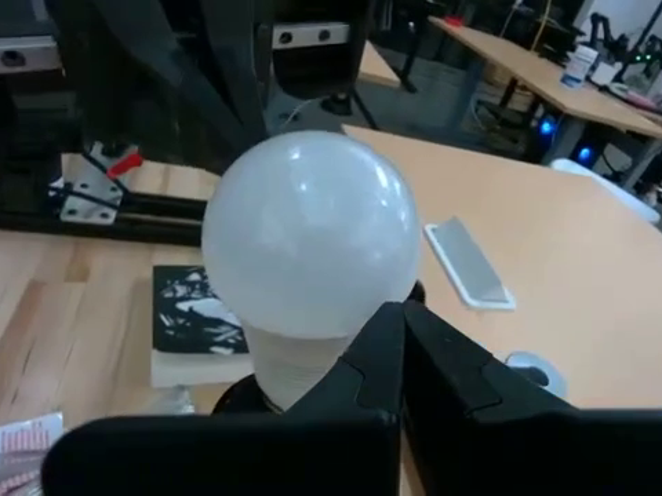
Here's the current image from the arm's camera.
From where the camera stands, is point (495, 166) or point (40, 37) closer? Point (40, 37)
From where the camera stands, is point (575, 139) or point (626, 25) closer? Point (575, 139)
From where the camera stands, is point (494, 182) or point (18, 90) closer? Point (18, 90)
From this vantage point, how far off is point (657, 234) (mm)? 957 mm
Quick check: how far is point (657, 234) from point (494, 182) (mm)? 404 mm
